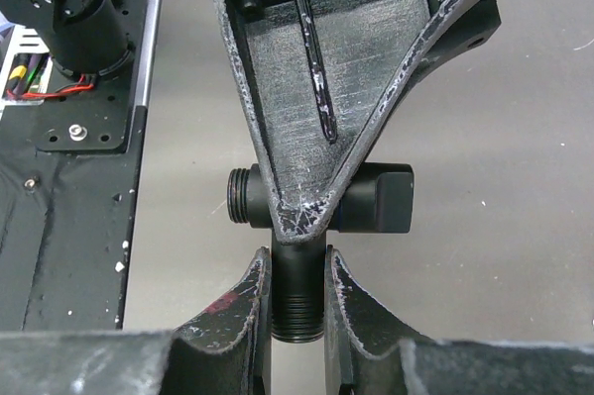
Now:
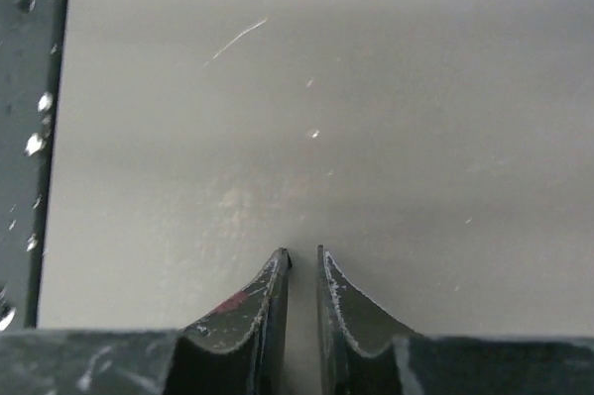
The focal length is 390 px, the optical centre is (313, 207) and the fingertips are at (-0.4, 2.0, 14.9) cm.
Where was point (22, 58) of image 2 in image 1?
[114, 224]
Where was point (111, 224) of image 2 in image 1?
[160, 305]
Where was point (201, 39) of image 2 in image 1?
[206, 203]
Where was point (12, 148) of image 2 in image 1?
[108, 269]
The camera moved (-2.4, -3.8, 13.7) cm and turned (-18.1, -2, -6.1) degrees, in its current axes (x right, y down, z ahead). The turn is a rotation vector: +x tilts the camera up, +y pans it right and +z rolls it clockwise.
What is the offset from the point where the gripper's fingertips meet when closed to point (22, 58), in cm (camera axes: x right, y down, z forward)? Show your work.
In image 1: (114, 224)
Lens distortion: small
Corrected for the turn = (114, 224) rotated by (18.1, 2, 6.1) degrees = (128, 77)
Disparity in x = 128 - 22 = 106 px
Pixels from centre = 128 - 313 = -185 px
Depth = (focal length · move right - pixels from centre · move ahead) / disparity = (390 · (-2.4) - (-185) · 13.7) / 106 = (-936 - (-2534.5)) / 106 = 1598.5 / 106 = 15.1 cm
Right of the camera ≈ -11.5 cm
Down from the camera ≈ -5.8 cm
Offset = (right, down, depth) - fingertips = (-11.5, -5.8, 15.1) - (-0.4, 2.0, 14.9) = (-11.1, -7.8, 0.2) cm
Between the fingers? no
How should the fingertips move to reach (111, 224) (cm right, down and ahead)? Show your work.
In image 1: (160, 305)
Lens distortion: small
Corrected for the turn = (160, 305) rotated by (18.1, 2, 6.1) degrees = (176, 164)
Disparity in x = 176 - 111 = 65 px
Pixels from centre = 176 - 313 = -137 px
Depth = (focal length · move right - pixels from centre · move ahead) / disparity = (390 · (-2.4) - (-137) · 13.7) / 65 = (-936 - (-1876.9)) / 65 = 940.9 / 65 = 14.5 cm
Right of the camera = (x - centre x) · depth / focal length = (111 - 313) · 14.5 / 390 = -7.5 cm
Down from the camera = (y - centre y) · depth / focal length = (224 - 207) · 14.5 / 390 = 0.6 cm
Offset = (right, down, depth) - fingertips = (-7.5, 0.6, 14.5) - (-0.4, 2.0, 14.9) = (-7.1, -1.4, -0.4) cm
Between the fingers? no
